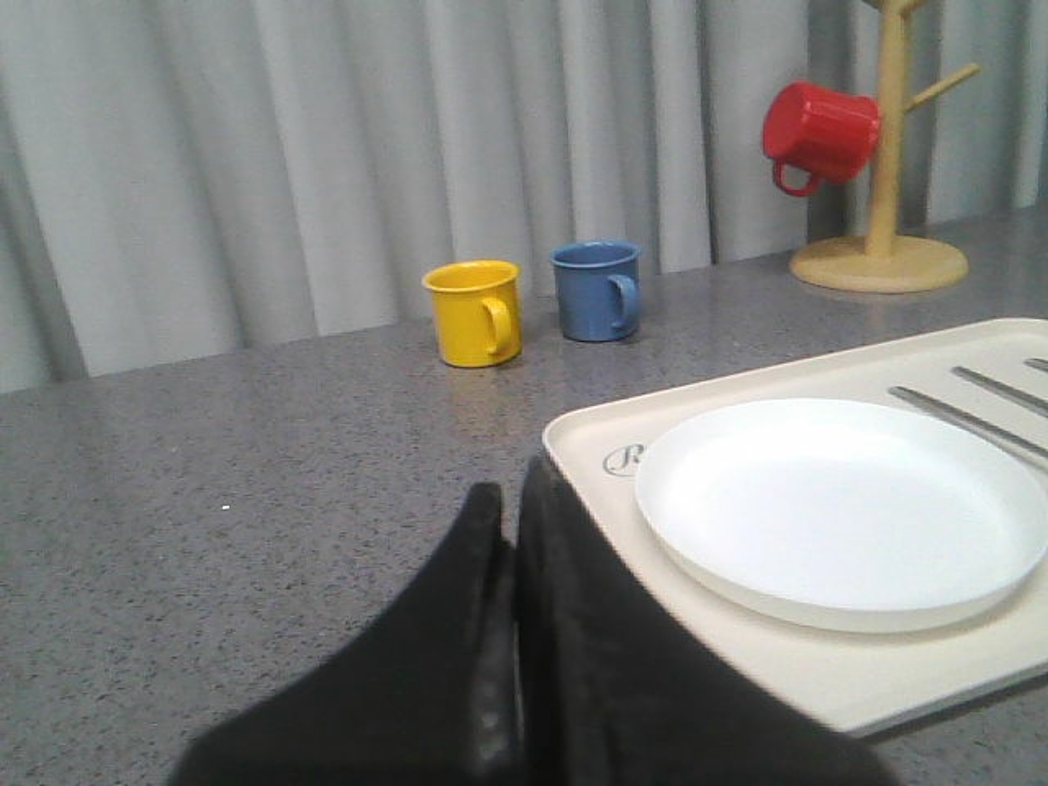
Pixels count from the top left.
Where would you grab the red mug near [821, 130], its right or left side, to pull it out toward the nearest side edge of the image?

right

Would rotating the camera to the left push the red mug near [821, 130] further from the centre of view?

yes

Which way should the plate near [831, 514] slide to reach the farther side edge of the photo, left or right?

left

